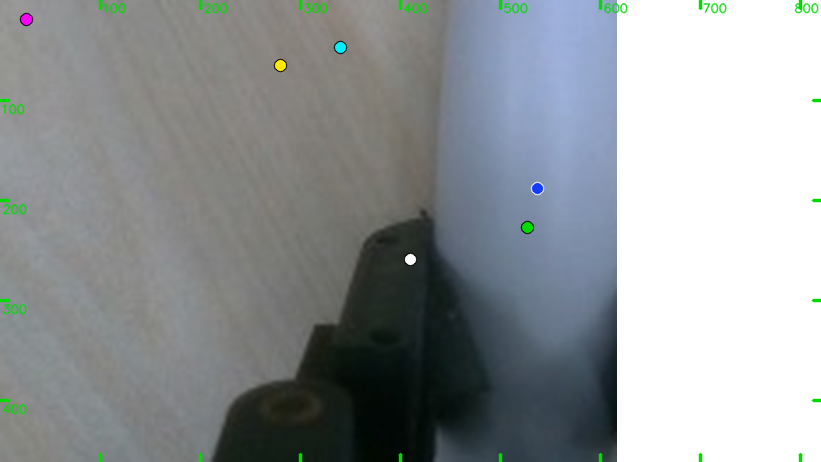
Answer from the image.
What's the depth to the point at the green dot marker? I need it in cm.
~8 cm

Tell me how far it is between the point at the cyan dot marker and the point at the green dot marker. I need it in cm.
~4 cm

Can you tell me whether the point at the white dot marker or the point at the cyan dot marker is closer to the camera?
the point at the white dot marker

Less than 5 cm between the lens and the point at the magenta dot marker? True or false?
false

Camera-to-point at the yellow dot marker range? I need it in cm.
~11 cm

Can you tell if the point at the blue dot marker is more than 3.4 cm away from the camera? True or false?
true

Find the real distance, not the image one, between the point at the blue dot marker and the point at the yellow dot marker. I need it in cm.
~5 cm

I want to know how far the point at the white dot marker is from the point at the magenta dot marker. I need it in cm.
~7 cm

